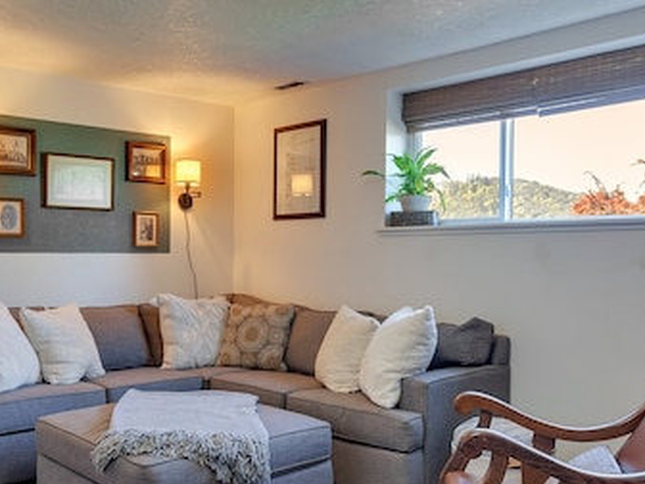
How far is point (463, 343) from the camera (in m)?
3.525
